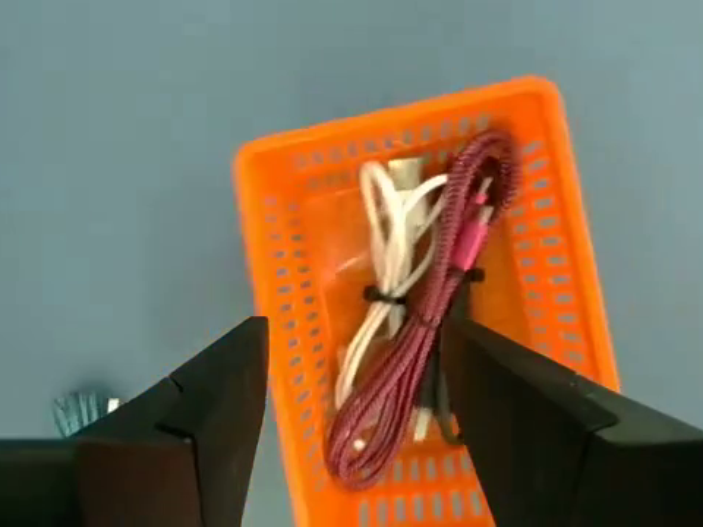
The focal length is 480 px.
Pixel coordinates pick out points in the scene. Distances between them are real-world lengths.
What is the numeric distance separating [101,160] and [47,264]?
6.2 cm

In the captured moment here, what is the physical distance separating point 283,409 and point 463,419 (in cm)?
8.4

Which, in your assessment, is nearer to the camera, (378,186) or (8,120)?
(378,186)

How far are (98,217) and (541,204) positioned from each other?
0.21 metres

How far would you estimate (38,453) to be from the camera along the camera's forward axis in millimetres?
33

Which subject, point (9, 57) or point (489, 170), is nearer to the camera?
point (489, 170)

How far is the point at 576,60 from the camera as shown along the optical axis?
21.0cm

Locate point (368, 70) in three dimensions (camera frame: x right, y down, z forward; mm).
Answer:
(8, -89, 220)

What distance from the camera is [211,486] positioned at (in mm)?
66

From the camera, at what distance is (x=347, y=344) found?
8.63 inches

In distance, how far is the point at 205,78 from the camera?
9.00 inches

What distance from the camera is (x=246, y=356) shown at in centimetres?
8.3

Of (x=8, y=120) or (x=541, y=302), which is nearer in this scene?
(x=541, y=302)

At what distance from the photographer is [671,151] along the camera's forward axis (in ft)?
0.68

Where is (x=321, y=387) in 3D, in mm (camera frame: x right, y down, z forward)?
(-13, 52, 199)

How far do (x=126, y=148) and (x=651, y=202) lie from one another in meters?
0.24

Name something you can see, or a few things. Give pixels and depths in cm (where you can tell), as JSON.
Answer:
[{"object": "orange tray", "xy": [280, 220], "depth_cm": 19.4}, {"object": "white cable", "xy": [385, 240]}, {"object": "pink-red cable", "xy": [432, 316]}]

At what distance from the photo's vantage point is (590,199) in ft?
0.69
